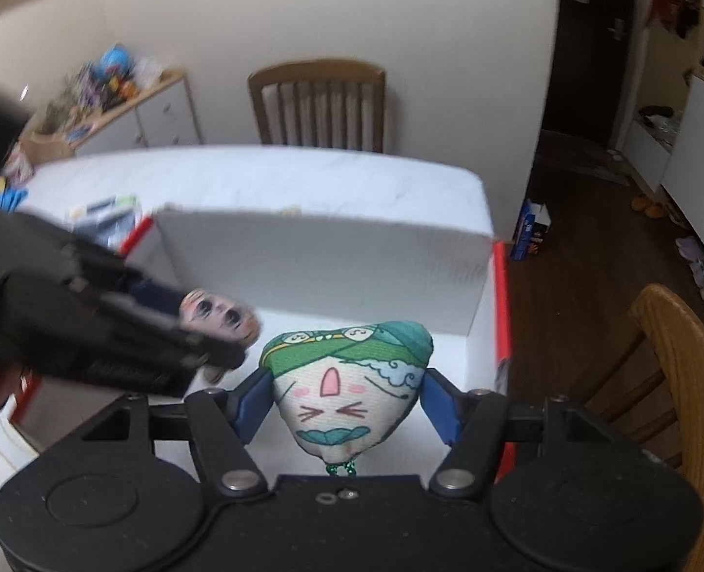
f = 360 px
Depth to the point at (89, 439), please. About 61mm from the camera.
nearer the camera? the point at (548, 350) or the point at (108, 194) Should be the point at (108, 194).
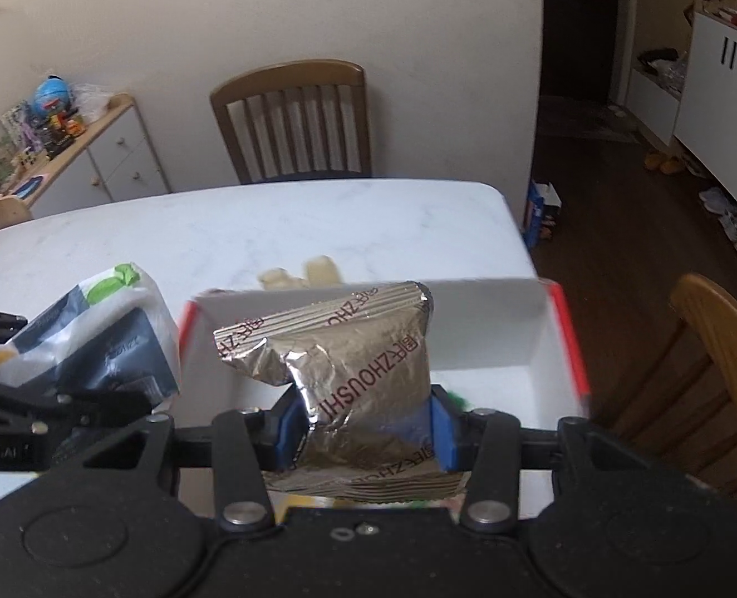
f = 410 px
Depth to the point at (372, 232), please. About 502mm from the camera.
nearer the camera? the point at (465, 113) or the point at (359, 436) Should be the point at (359, 436).
